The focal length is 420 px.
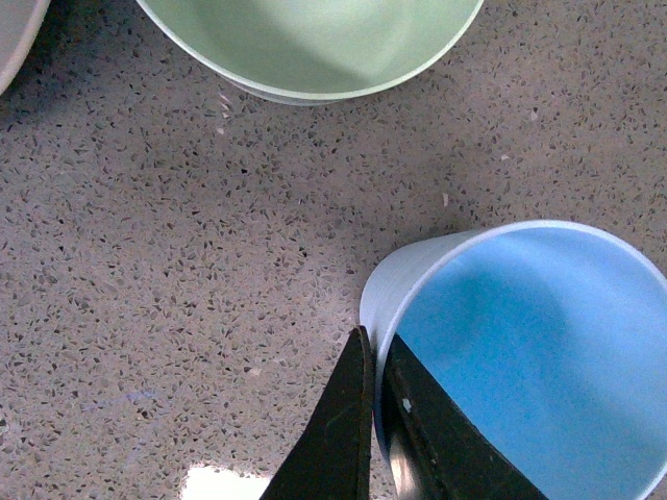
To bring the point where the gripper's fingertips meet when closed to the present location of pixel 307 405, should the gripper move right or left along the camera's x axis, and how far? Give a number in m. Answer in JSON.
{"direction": "left", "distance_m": 0.019}

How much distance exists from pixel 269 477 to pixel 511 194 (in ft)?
0.524

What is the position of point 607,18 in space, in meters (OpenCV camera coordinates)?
(0.129, -0.112, 0.195)

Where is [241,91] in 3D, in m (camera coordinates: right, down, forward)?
(-0.036, -0.064, 0.161)

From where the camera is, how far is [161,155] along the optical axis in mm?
156

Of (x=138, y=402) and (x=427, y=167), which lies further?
(x=427, y=167)

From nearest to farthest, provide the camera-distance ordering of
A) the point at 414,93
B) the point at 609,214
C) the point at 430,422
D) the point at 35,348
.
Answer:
the point at 430,422, the point at 35,348, the point at 414,93, the point at 609,214

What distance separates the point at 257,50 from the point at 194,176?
0.175 ft

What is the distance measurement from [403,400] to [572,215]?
0.530 ft

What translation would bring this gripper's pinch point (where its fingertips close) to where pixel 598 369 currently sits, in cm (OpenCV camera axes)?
(6.7, 1.1, 1.5)

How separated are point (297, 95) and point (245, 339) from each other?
9.4 cm

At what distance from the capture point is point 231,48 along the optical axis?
0.495 ft

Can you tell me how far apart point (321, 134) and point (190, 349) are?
0.099 meters

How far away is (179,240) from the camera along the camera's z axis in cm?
15.9

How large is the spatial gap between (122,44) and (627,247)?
0.173m

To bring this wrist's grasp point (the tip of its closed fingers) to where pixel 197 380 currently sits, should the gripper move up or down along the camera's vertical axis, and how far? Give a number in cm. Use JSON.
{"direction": "down", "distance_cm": 2.7}

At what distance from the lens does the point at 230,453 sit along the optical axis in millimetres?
165

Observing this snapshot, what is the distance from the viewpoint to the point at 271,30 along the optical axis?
159mm

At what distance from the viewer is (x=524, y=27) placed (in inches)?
7.32

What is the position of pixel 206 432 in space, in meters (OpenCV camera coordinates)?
(-0.050, 0.070, 0.163)

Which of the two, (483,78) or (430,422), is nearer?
(430,422)

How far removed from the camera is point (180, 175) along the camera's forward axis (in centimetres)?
15.8

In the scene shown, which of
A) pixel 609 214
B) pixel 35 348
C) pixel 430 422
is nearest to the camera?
pixel 430 422

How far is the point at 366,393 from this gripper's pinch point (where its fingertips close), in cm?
2.6

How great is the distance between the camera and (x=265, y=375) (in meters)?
0.167

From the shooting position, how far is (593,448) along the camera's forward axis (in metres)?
0.108

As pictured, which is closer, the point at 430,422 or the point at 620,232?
the point at 430,422
